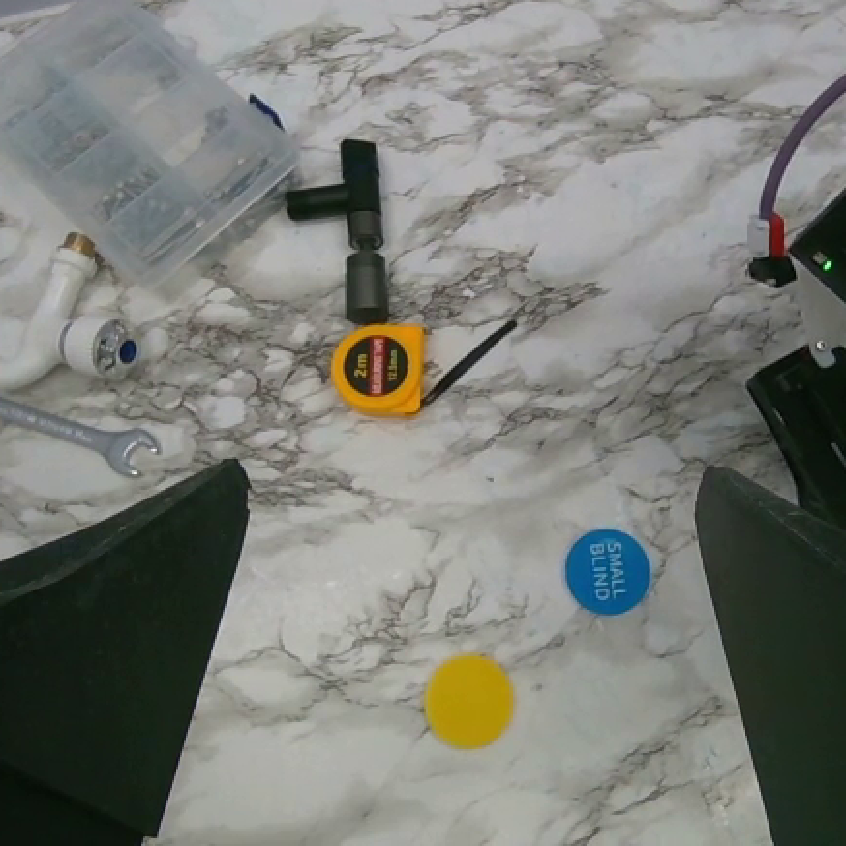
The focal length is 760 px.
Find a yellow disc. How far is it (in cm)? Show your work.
Position in the image: (469, 701)
Edges: (469, 655), (469, 748)
Size in the image = 748 - 655 = 93 px
True size ~ 5.0 cm
Depth = focal length * true size / size in the image = 760 * 5.0 / 93 = 40.9 cm
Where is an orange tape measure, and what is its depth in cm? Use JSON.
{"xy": [378, 368], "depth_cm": 46.6}
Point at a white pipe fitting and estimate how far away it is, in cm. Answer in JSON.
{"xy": [55, 318], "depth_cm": 47.2}
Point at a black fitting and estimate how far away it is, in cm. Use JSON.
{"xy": [355, 208], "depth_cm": 49.9}
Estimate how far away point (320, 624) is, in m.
0.440
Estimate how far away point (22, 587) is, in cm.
8.6
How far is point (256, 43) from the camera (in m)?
0.565
